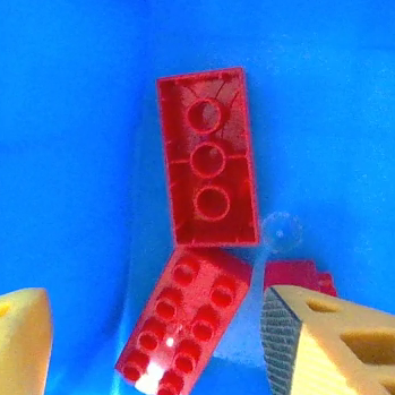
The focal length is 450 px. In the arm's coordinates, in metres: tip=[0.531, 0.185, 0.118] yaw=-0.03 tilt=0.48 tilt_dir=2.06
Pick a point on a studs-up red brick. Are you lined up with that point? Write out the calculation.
Studs-up red brick: pixel (183, 326)
Going straight down, the gripper lands at: (207, 228)
Offset right in the image ≈ -0.010 m
Offset up in the image ≈ -0.040 m
Image right, in the arm's axes = (cos(yaw), sin(yaw)) = (cos(-0.03), sin(-0.03)) = (1.000, -0.030)
Image up, in the arm's axes = (-sin(yaw), cos(yaw)) = (0.030, 1.000)
Move = offset right * image right + offset up * image up = -0.010 * (1.000, -0.030) + (-0.040) * (0.030, 1.000) = (-0.011, -0.040) m
Target = tip + move = (0.531, 0.185) + (-0.011, -0.040) = (0.520, 0.145) m
Distance to move = sqrt((-0.011)^2 + (-0.040)^2) = 0.041 m
Lined up (within 0.02 m)? 0.041 >= 0.02, so no
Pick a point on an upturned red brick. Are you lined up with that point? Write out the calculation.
Upturned red brick: pixel (210, 156)
Going straight down, the gripper lands at: (207, 228)
Offset right in the image ≈ 0.001 m
Offset up in the image ≈ 0.027 m
Image right, in the arm's axes = (cos(yaw), sin(yaw)) = (cos(-0.03), sin(-0.03)) = (1.000, -0.030)
Image up, in the arm's axes = (-sin(yaw), cos(yaw)) = (0.030, 1.000)
Move = offset right * image right + offset up * image up = 0.001 * (1.000, -0.030) + 0.027 * (0.030, 1.000) = (0.002, 0.027) m
Target = tip + move = (0.531, 0.185) + (0.002, 0.027) = (0.533, 0.212) m
Distance to move = sqrt(0.002^2 + 0.027^2) = 0.027 m
Lined up (within 0.02 m)? 0.027 >= 0.02, so no
